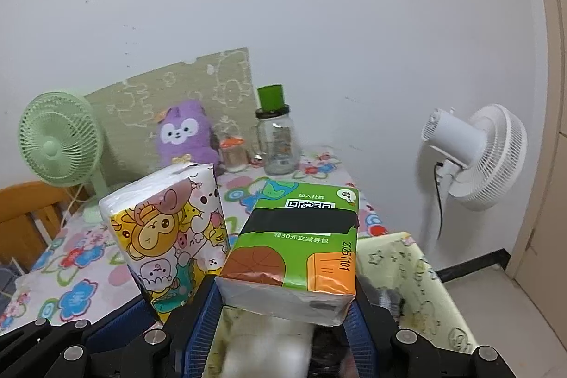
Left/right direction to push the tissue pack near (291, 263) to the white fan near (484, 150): right.
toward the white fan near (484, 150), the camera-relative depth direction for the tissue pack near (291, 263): farther
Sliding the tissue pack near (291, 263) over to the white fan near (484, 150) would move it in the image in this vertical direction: up.
